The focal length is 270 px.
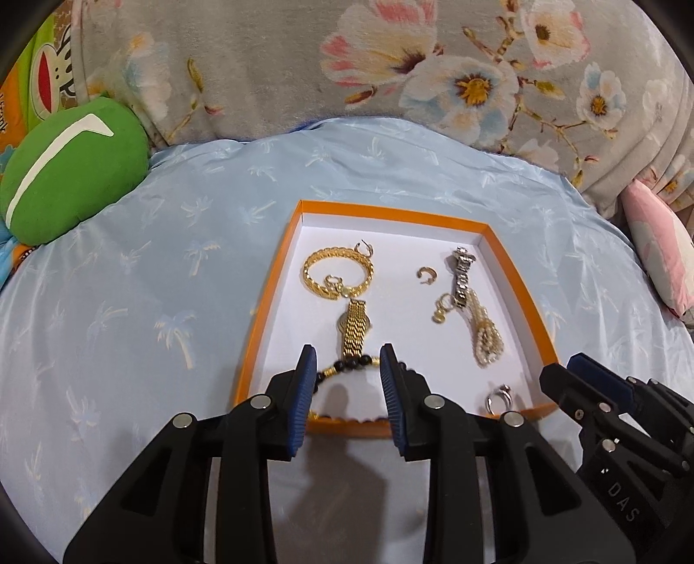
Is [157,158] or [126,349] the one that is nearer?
[126,349]

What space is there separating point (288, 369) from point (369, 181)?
27.8 centimetres

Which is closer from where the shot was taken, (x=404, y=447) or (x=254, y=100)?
(x=404, y=447)

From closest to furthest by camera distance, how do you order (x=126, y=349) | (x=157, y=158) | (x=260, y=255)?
(x=126, y=349) < (x=260, y=255) < (x=157, y=158)

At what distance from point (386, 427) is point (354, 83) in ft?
1.518

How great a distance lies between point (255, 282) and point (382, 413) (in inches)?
5.65

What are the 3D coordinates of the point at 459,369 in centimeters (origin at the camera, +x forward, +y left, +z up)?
(17.3, -8.1, -6.3)

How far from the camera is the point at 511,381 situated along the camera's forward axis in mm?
165

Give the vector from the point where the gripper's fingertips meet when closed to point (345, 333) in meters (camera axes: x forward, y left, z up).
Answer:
(0.049, 0.001, -0.001)

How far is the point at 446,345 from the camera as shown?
0.188 metres

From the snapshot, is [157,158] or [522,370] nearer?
[522,370]

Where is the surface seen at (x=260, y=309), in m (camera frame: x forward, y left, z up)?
(0.160, 0.054, -0.018)

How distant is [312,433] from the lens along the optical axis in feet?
0.437

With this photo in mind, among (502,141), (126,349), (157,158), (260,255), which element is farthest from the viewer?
(502,141)

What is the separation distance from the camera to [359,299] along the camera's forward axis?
21.3 cm

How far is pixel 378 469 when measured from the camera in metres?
0.122

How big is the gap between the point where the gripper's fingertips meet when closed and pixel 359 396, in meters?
0.044

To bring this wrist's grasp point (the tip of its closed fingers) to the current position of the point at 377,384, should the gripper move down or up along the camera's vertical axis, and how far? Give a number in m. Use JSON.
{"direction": "down", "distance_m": 0.031}

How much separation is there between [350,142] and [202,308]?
0.327 meters

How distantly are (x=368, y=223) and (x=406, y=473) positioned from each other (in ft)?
0.749

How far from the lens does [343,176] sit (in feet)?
1.154

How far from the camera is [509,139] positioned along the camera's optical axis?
0.410 m

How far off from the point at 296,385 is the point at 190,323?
0.445 ft

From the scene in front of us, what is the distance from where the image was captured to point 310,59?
1.024 ft

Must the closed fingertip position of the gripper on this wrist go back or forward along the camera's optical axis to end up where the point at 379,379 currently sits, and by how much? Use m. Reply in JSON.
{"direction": "forward", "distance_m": 0.034}

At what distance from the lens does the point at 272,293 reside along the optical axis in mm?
181

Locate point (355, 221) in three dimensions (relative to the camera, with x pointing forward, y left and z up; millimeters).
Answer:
(271, -9, 63)
